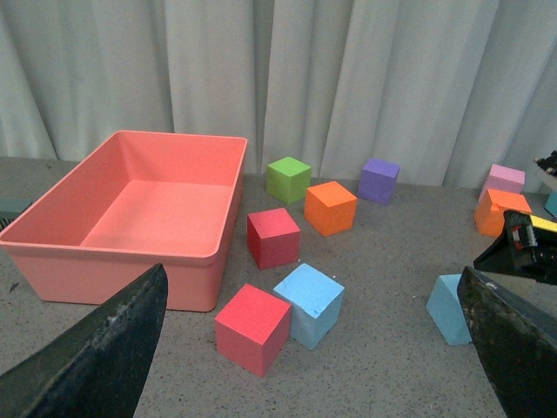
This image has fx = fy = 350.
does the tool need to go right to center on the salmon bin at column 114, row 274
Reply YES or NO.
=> NO
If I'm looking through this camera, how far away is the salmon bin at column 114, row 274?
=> 38.9 centimeters from the camera.
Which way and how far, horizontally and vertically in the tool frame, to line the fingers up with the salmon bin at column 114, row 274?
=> Move 19.4 centimeters left and 18.6 centimeters down.
